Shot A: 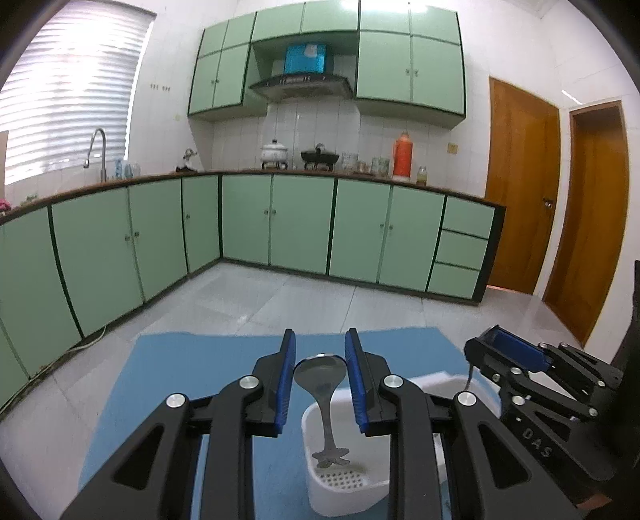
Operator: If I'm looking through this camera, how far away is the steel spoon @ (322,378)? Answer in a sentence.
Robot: From the lens, the steel spoon @ (322,378) is about 0.11 meters away.
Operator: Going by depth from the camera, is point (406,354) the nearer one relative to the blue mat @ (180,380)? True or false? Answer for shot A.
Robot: false
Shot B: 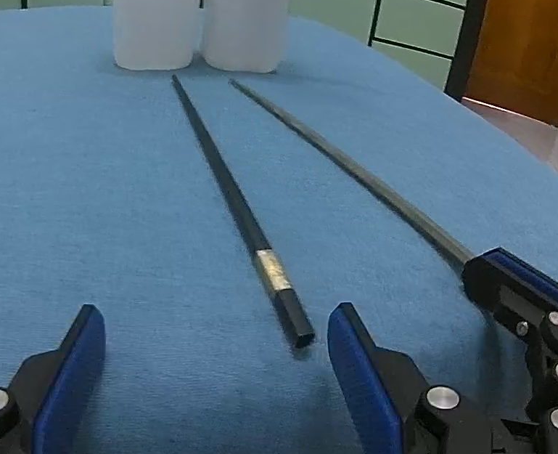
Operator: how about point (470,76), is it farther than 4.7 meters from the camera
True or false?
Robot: false
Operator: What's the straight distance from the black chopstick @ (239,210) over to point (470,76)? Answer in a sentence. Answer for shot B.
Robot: The 3D distance between the black chopstick @ (239,210) and point (470,76) comes to 2.50 meters.
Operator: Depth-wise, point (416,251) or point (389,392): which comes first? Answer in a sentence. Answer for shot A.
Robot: Checking point (416,251) against point (389,392), the one with less depth is point (389,392).
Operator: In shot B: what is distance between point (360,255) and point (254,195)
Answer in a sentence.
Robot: From point (360,255) to point (254,195) it is 0.06 meters.
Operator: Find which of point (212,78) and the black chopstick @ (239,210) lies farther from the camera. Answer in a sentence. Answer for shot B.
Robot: Looking at point (212,78) and the black chopstick @ (239,210), the one further back is point (212,78).
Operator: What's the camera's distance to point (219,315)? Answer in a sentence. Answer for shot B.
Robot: Looking through the camera, point (219,315) is about 0.14 meters away.
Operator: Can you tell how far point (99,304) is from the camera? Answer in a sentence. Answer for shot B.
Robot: Point (99,304) lies at roughly 0.14 meters from the camera.
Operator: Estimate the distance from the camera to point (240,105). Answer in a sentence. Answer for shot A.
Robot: The image puts point (240,105) at a depth of 1.58 meters.
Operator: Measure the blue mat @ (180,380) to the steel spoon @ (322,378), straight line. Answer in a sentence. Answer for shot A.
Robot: A straight line from the blue mat @ (180,380) to the steel spoon @ (322,378) would be 0.28 meters long.
